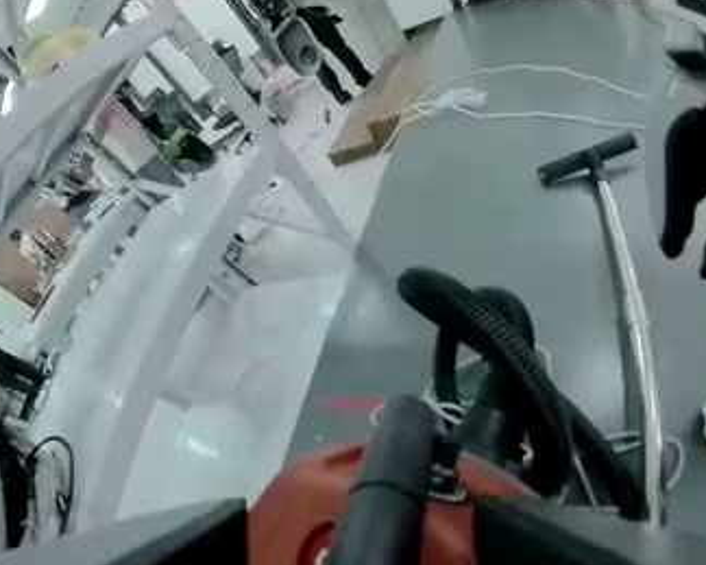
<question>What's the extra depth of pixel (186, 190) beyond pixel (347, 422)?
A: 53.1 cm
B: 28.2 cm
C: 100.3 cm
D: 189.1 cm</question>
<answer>B: 28.2 cm</answer>
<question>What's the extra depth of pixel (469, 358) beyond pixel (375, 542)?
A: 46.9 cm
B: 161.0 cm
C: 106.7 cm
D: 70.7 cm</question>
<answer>A: 46.9 cm</answer>
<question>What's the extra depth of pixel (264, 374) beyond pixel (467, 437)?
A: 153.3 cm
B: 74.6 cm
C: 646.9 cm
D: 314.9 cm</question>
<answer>B: 74.6 cm</answer>
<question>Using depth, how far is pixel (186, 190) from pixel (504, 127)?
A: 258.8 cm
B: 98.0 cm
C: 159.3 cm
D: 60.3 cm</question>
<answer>B: 98.0 cm</answer>
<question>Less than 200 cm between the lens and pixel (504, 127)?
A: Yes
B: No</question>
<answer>A: Yes</answer>
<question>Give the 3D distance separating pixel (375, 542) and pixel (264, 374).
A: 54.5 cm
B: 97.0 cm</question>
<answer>B: 97.0 cm</answer>
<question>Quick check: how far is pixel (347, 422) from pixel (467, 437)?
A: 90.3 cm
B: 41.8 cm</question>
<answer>B: 41.8 cm</answer>
